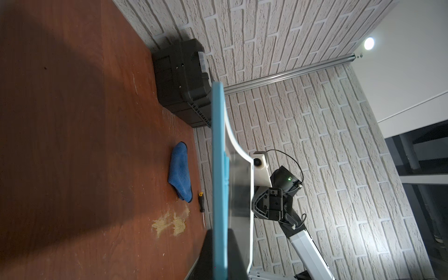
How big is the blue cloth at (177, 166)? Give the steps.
Real span ≈ 16.5 cm
Edge pixels: (175, 146), (181, 199)
Span in pixels = √((181 − 175)² + (199 − 146)²) = 53 px
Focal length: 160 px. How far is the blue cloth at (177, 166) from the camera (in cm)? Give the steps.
Depth = focal length × real span ÷ span in pixels = 160 × 16.5 ÷ 53 = 49.8 cm
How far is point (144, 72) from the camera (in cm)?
45.5
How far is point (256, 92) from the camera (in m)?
0.856
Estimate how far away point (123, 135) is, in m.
0.328
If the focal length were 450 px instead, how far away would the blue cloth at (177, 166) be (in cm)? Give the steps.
Depth = focal length × real span ÷ span in pixels = 450 × 16.5 ÷ 53 = 140.1 cm
